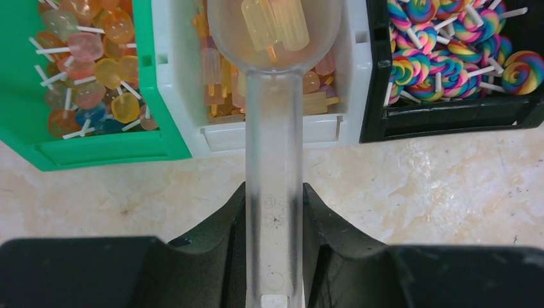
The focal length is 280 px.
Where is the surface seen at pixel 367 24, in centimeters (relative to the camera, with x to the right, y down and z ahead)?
(4.9, -7.1, 15.0)

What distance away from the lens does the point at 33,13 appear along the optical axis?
0.191m

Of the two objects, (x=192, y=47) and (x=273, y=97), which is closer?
(x=273, y=97)

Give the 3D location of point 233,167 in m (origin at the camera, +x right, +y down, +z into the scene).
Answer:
(-0.036, 0.011, 0.232)

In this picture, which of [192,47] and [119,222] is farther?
[119,222]

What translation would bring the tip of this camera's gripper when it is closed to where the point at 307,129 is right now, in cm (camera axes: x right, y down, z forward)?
(2.1, -3.6, 4.1)

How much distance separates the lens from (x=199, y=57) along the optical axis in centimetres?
20.0

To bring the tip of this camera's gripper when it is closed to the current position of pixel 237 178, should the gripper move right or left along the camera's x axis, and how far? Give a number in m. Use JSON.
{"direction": "left", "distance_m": 0.032}

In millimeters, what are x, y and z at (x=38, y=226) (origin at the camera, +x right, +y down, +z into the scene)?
(-212, 64, 244)

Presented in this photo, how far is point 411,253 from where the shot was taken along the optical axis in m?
0.034

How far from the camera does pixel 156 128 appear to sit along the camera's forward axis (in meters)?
0.203

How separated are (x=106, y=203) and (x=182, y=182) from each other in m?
0.071

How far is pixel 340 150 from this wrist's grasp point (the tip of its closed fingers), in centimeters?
9.6

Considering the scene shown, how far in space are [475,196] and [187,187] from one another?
23.4 centimetres

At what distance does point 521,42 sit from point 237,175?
0.224 meters

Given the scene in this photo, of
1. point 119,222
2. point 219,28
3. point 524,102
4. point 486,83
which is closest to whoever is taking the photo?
point 219,28

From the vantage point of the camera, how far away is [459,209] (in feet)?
0.717

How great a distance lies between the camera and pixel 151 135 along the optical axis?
19.0 cm

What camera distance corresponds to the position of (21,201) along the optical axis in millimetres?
246

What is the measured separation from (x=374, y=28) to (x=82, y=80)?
207 mm

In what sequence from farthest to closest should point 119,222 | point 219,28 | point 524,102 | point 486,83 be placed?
point 119,222 → point 486,83 → point 524,102 → point 219,28

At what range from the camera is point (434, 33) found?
7.25 inches

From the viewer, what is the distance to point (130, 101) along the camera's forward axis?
0.208 metres

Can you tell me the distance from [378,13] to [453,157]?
13.6cm

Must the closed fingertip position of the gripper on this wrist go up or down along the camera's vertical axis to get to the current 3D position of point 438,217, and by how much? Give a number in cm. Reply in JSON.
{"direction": "down", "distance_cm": 3.1}

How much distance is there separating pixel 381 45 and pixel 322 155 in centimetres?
10.1

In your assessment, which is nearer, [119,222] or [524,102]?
[524,102]
